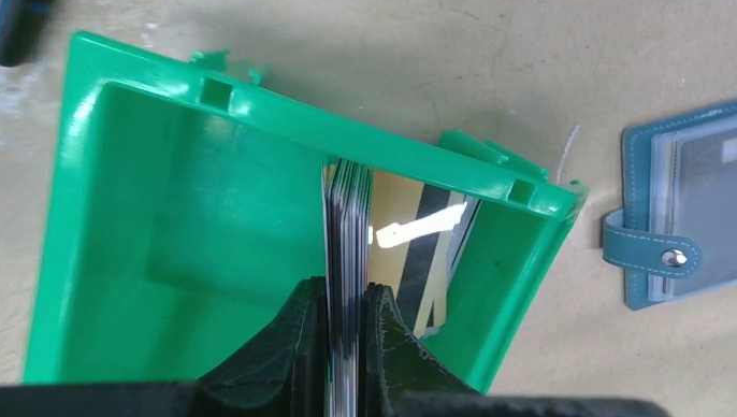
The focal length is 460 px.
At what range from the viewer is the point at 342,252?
135mm

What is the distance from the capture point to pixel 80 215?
13.2 cm

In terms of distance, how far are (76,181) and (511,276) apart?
0.158m

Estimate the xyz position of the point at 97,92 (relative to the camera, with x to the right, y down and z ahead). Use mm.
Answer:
(-68, -29, 116)

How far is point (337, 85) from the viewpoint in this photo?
196 millimetres

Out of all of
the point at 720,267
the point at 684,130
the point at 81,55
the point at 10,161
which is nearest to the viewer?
the point at 81,55

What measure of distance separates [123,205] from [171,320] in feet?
0.229

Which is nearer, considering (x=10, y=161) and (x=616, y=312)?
(x=10, y=161)

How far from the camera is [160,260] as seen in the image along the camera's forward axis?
21.0 centimetres

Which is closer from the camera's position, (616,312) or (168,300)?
(168,300)

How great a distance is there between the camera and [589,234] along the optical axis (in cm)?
23.5

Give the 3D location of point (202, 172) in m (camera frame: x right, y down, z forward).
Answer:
(-0.071, -0.015, 0.199)

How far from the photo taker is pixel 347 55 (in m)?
0.192

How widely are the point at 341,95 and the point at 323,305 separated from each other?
10.7 centimetres

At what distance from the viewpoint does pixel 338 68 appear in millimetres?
193

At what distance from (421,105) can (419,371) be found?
14.5cm

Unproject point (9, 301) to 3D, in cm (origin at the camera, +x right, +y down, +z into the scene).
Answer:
(-16.5, 4.3, 21.1)

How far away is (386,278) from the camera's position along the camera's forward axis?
215mm

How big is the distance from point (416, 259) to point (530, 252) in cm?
5.3

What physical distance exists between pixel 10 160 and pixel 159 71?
4.79 inches

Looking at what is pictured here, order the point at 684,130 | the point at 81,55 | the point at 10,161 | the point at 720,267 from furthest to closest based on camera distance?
1. the point at 720,267
2. the point at 684,130
3. the point at 10,161
4. the point at 81,55

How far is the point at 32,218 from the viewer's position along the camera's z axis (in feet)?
0.654

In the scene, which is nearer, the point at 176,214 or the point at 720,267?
the point at 176,214
